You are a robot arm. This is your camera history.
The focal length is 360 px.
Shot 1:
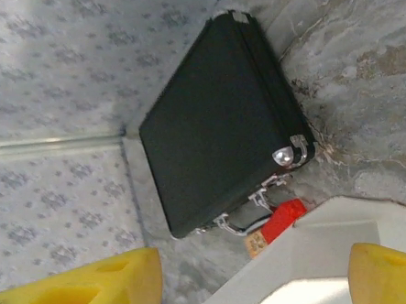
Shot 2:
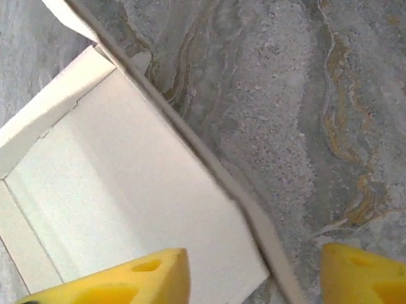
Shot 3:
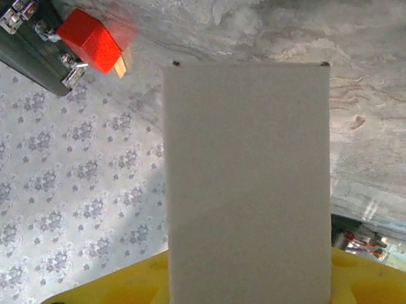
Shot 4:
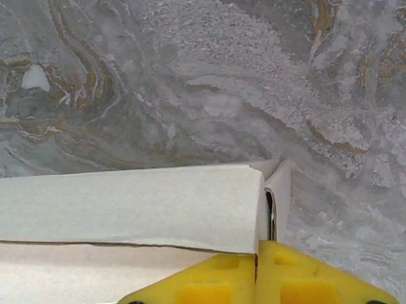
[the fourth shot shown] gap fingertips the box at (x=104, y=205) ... 44 mm
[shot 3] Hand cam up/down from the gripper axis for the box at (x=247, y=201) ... up
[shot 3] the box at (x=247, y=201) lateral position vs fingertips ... 2 mm left
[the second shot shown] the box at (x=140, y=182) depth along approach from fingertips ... 141 mm
